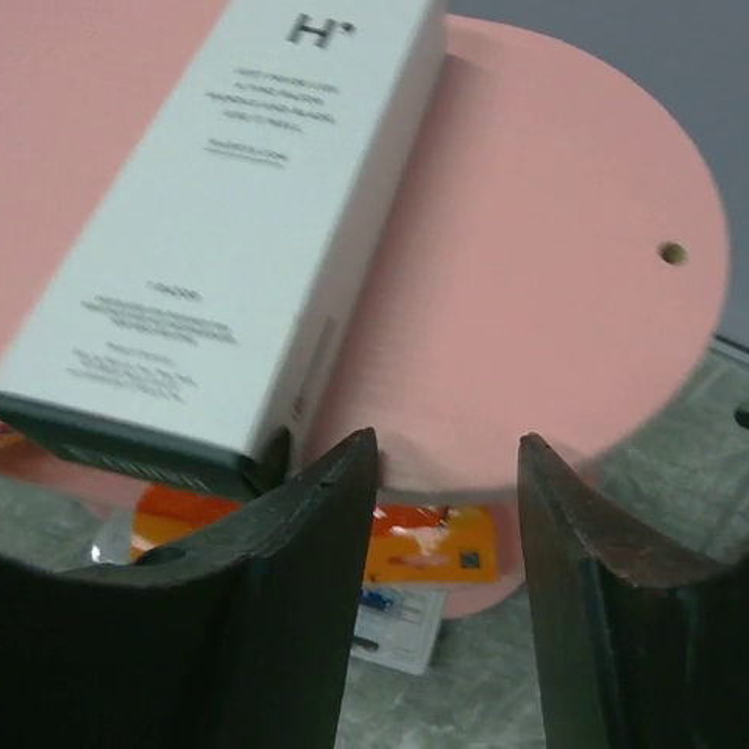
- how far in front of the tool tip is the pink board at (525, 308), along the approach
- 1.7 inches
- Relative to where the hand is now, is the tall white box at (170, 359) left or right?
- left
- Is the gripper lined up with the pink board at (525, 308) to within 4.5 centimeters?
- yep
